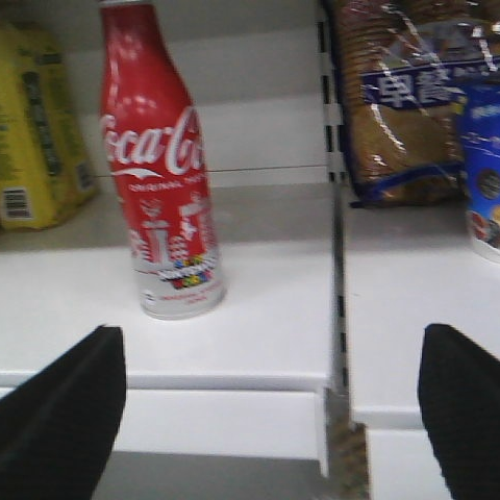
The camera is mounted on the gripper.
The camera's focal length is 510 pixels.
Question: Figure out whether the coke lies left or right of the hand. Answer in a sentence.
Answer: Relative to my fingers, the coke is on my left.

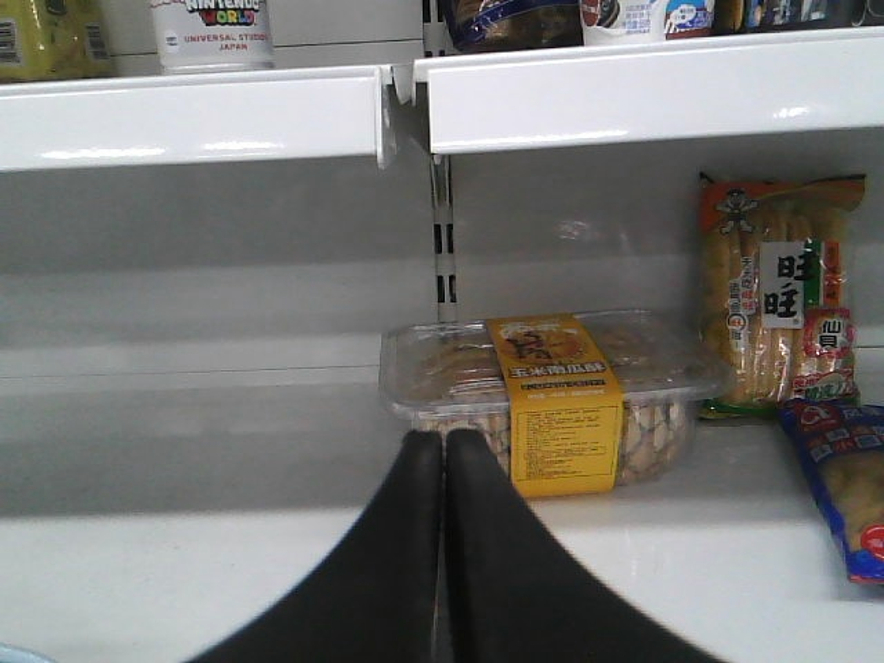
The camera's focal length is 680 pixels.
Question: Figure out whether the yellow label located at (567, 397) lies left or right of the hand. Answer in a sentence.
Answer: Relative to my fingers, the yellow label located at (567, 397) is on my right.

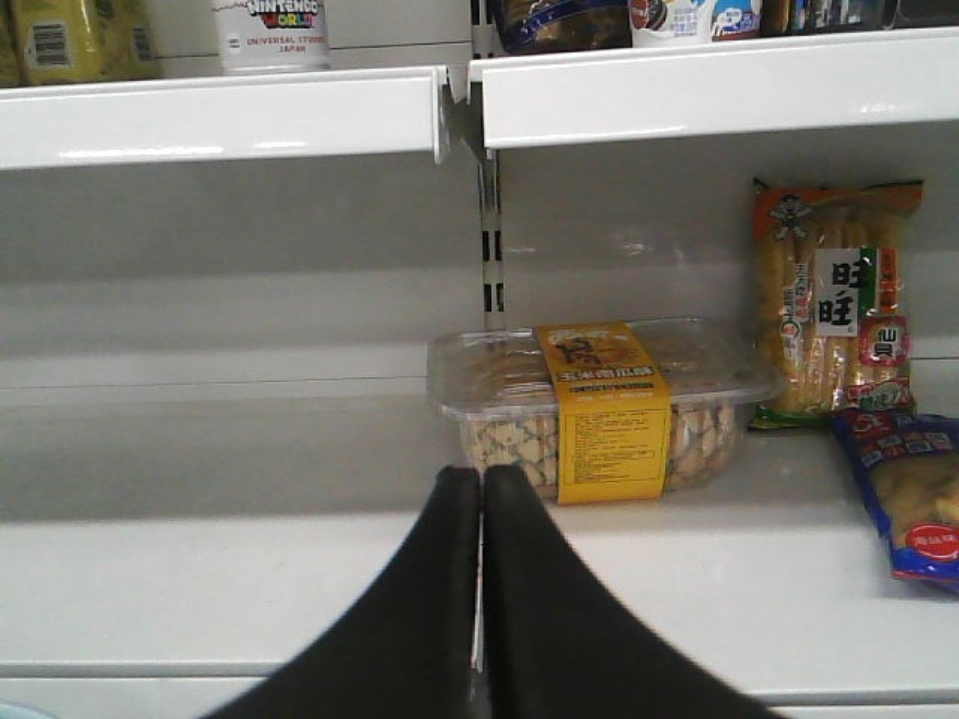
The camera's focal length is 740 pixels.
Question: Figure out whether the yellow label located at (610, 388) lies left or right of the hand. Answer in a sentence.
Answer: Relative to my fingers, the yellow label located at (610, 388) is on my right.

